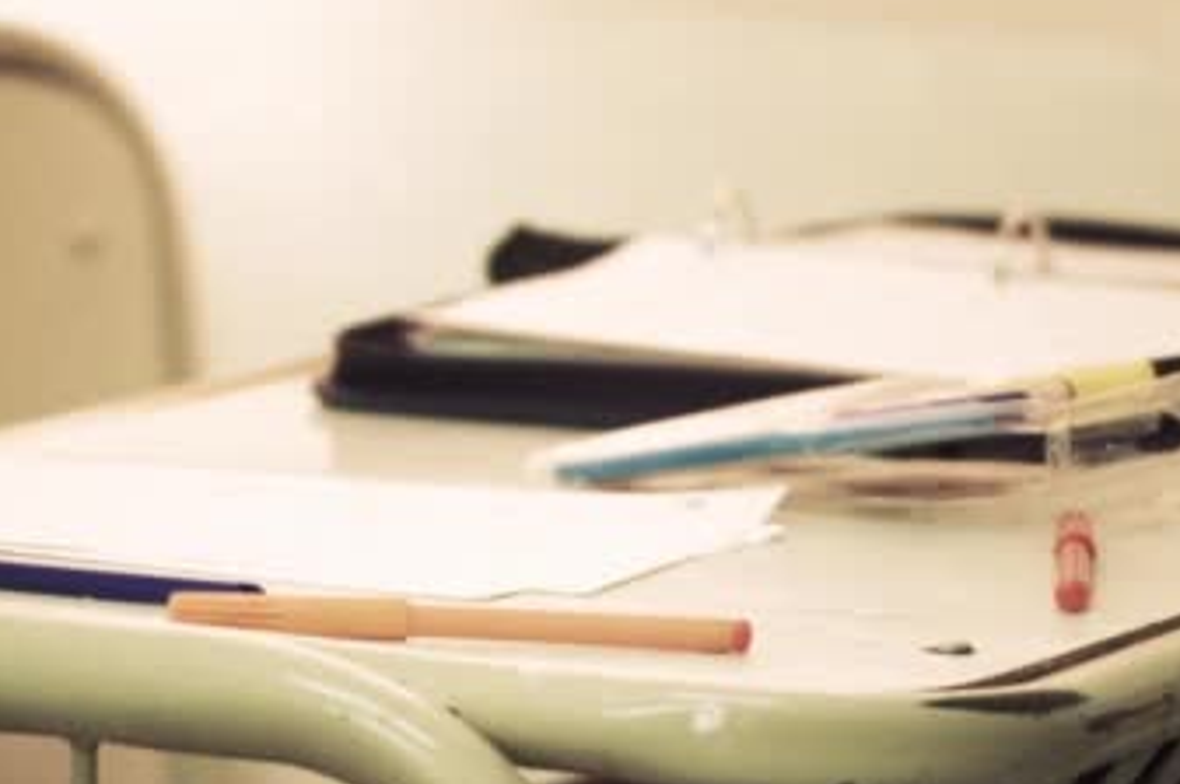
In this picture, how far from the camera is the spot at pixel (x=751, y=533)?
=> In this image, the depth of the spot at pixel (x=751, y=533) is roughly 127.5 centimetres.
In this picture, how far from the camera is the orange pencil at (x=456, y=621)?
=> In this image, the depth of the orange pencil at (x=456, y=621) is roughly 114.5 centimetres.
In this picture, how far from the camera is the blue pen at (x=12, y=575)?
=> In this image, the depth of the blue pen at (x=12, y=575) is roughly 120.4 centimetres.
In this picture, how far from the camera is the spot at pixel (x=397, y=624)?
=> In this image, the depth of the spot at pixel (x=397, y=624) is roughly 114.5 centimetres.
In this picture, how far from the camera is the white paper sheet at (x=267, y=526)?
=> In this image, the depth of the white paper sheet at (x=267, y=526) is roughly 128.6 centimetres.
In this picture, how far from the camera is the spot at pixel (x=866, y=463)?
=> In this image, the depth of the spot at pixel (x=866, y=463) is roughly 130.0 centimetres.
